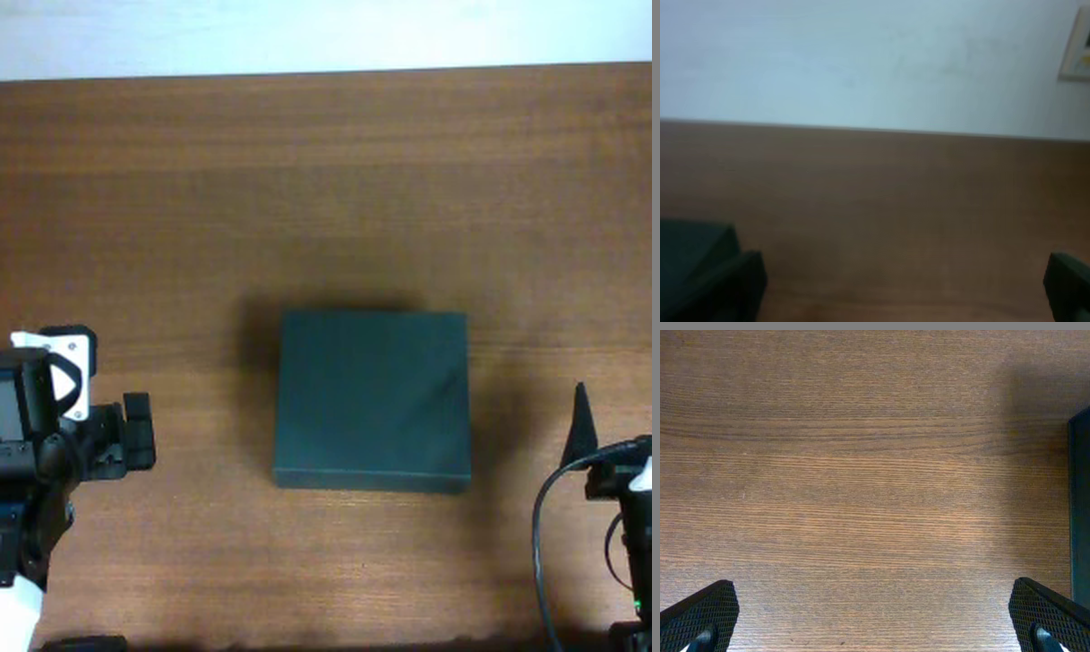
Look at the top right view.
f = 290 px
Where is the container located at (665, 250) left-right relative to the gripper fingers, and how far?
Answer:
left: 17.1 centimeters
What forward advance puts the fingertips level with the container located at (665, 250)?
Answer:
8.7 centimeters
